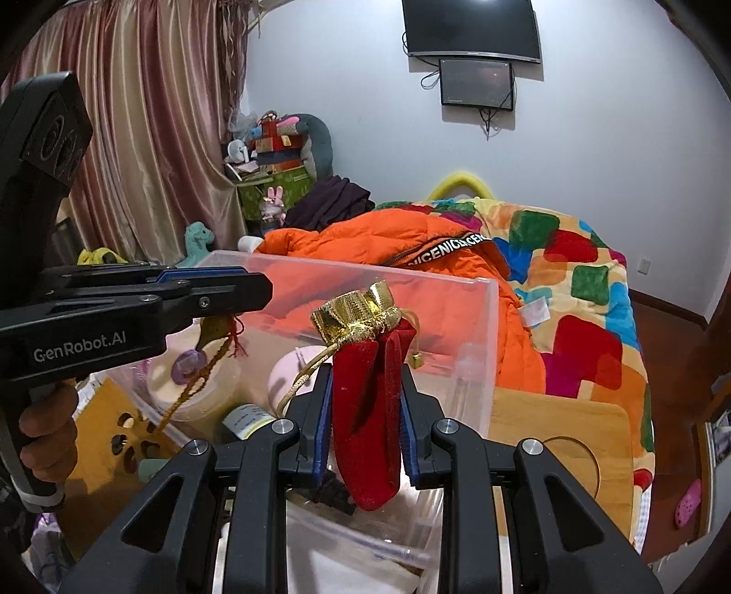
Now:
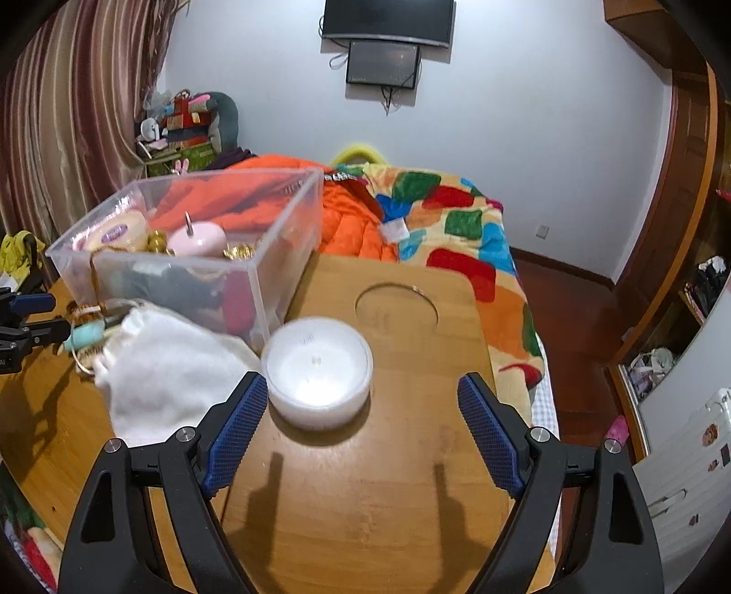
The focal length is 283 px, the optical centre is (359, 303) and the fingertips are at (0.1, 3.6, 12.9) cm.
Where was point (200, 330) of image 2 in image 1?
[343, 563]
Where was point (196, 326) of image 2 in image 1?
[335, 556]
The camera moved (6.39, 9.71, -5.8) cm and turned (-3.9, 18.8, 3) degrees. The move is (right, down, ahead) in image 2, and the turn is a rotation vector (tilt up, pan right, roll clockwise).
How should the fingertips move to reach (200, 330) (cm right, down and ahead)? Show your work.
In image 1: (343, 563)
Lens distortion: too large to triangulate
Estimated depth ≈ 14.6 cm
Right of the camera ≈ -9.3 cm
Down from the camera ≈ 1.6 cm
Offset = (right, down, depth) - fingertips = (-9.3, 1.6, 14.6) - (0.1, 3.6, 12.9) = (-9.4, -2.0, 1.7) cm
If I closed now, would that point be between the fingertips? no
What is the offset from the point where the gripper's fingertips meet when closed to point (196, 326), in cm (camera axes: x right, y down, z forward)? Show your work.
In image 1: (335, 556)
Lens distortion: too large to triangulate
Estimated depth ≈ 14.7 cm
Right of the camera ≈ -9.7 cm
Down from the camera ≈ 1.4 cm
Offset = (right, down, depth) - fingertips = (-9.7, 1.4, 14.7) - (0.1, 3.6, 12.9) = (-9.8, -2.2, 1.8) cm
If I closed now, would that point be between the fingertips? no
